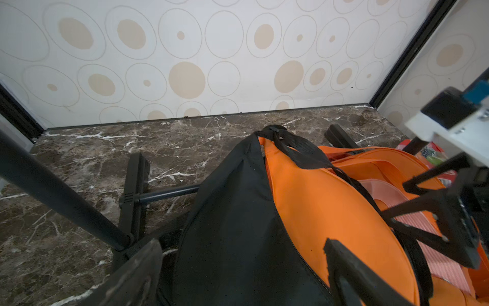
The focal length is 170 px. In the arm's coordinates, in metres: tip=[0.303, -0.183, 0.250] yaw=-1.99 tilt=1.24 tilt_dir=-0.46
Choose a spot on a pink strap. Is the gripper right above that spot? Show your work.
Pink strap: pixel (437, 260)
Where the gripper would land: (225, 300)
Error right in the image ≈ 0.293 m
Error up in the image ≈ 0.035 m
Image right, in the arm's axes = (cos(yaw), sin(yaw)) = (cos(-1.99), sin(-1.99)) = (-0.407, -0.913)
Image up, in the arm's axes = (-sin(yaw), cos(yaw)) = (0.913, -0.407)
Move = error right × image right + error up × image up = 0.293 × (-0.407, -0.913) + 0.035 × (0.913, -0.407) = (-0.087, -0.282) m
New position = tip + move = (0.303, -0.183) + (-0.087, -0.282) = (0.216, -0.465) m
Distance to move = √((-0.087)² + (-0.282)²) = 0.295 m
Lined up (within 0.02 m)? 0.295 ≥ 0.02, so no
